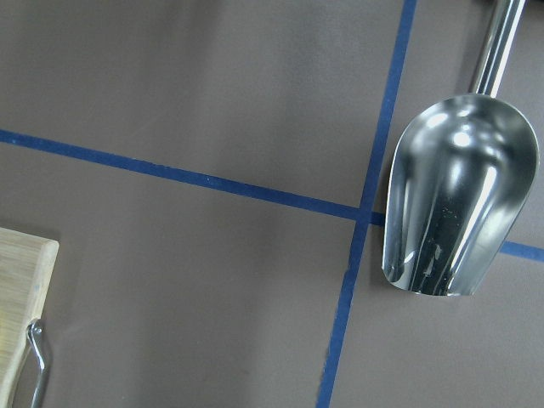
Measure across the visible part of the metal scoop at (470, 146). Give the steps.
Real size: about 21.0 cm
Edge pixels: (413, 292), (510, 49)
Size in pixels = sqrt((510 - 413)^2 + (292 - 49)^2) = 262 px
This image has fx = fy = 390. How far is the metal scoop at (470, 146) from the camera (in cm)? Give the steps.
Depth = focal length * real size / size in pixels = 390 * 21.0 / 262 = 31.3 cm
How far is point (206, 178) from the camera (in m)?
0.316
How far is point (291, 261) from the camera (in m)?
0.311
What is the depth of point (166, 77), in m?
0.322
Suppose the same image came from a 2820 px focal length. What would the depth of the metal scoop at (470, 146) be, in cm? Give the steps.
Depth = focal length * real size / size in pixels = 2820 * 21.0 / 262 = 226.0 cm
